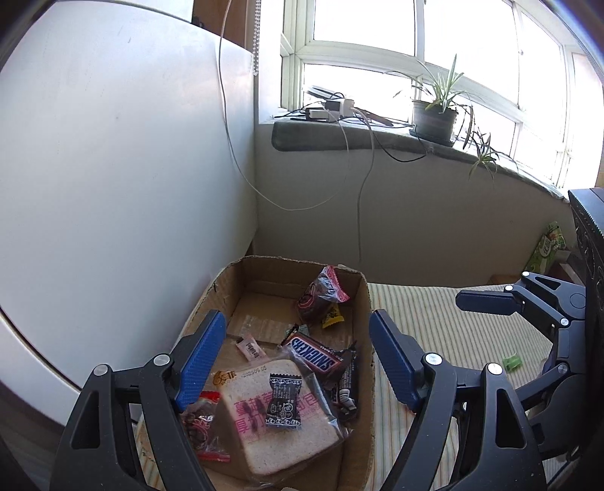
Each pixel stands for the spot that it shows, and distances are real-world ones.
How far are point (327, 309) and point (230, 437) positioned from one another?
17.5cm

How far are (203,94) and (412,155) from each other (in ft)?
1.668

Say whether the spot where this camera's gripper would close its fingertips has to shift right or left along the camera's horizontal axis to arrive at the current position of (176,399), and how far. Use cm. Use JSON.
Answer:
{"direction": "left", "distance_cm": 3.9}

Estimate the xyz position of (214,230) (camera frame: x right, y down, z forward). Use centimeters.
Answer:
(-14.9, -3.7, 40.0)

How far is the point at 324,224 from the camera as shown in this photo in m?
0.665

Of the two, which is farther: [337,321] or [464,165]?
[464,165]

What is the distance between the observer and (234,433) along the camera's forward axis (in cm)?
13.9

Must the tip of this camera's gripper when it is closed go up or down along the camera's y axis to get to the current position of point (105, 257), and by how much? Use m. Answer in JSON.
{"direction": "up", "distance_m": 0.029}

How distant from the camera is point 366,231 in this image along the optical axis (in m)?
0.657

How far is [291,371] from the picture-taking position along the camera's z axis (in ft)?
0.624

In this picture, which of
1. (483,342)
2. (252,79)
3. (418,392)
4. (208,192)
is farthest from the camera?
(252,79)

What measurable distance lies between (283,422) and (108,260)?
20.3 centimetres

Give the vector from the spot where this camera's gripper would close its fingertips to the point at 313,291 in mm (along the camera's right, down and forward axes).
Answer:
(17, 9, 123)

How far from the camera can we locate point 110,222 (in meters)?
0.157

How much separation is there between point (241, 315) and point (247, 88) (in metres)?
0.484

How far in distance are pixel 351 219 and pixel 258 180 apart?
0.283 meters

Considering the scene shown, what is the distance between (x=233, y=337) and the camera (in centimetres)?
25.6

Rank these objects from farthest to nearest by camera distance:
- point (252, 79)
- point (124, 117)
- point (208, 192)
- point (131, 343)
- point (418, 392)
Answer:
point (252, 79)
point (208, 192)
point (131, 343)
point (124, 117)
point (418, 392)

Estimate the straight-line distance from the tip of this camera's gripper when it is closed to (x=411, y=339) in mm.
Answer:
66

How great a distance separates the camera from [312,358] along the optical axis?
0.202 metres

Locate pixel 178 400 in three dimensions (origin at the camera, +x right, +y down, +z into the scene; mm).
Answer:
(-39, 49, 58)

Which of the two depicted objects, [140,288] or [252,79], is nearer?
[140,288]

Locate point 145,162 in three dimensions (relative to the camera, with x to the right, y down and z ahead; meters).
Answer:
(-0.159, -0.092, 0.192)

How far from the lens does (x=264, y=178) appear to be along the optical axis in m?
0.615

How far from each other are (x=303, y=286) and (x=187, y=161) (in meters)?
0.233

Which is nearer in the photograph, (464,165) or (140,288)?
(140,288)

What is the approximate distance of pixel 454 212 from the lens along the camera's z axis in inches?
23.03
